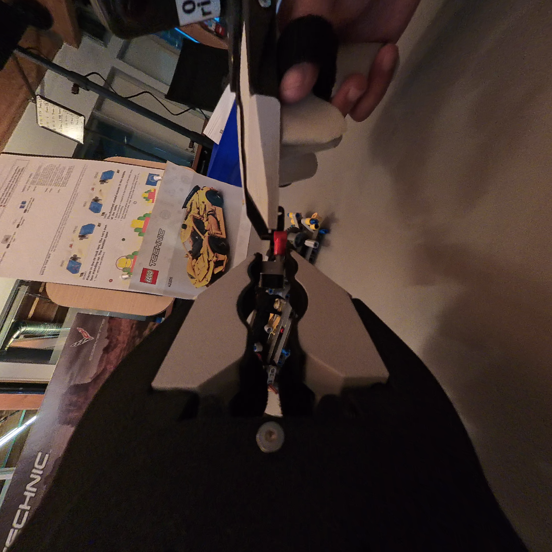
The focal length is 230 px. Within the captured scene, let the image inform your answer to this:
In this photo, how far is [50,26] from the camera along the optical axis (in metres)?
3.261

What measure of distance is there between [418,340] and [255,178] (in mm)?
134

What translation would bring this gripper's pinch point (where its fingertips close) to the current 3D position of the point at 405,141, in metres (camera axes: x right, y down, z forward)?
(0.102, -0.091, 0.029)

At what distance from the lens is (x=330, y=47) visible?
119 millimetres

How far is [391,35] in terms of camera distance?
0.488 feet

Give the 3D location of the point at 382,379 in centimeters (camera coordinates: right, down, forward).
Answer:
(3.0, 2.9, 6.5)

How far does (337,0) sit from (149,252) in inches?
15.64

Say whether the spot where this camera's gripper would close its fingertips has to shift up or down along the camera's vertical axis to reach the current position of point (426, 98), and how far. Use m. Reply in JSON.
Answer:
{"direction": "up", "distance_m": 0.119}

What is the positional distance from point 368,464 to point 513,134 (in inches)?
6.63

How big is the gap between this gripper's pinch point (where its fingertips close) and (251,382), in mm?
168

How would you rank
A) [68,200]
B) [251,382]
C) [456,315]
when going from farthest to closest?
[68,200] > [251,382] > [456,315]

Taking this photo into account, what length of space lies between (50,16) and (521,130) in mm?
5750

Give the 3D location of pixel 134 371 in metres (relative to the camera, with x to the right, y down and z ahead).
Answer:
(-0.041, 0.028, 0.067)

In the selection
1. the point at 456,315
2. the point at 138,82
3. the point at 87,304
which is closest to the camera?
the point at 456,315

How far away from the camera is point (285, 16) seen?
124 millimetres

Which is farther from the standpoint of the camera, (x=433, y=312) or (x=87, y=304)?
(x=87, y=304)

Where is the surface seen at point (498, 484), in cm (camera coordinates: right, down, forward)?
(9.1, 8.5, 9.5)

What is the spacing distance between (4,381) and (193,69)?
1.848 metres

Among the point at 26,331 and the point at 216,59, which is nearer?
the point at 216,59

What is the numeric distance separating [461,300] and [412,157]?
0.112 meters

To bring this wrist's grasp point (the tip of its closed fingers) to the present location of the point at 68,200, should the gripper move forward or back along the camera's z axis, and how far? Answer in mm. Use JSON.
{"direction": "forward", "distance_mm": 333}

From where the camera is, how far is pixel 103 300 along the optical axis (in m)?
0.434

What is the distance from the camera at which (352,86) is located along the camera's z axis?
148mm

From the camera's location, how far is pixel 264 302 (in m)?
0.267

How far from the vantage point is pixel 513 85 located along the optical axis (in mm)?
124

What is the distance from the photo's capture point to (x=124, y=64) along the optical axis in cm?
392.9

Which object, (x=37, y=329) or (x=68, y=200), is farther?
(x=37, y=329)
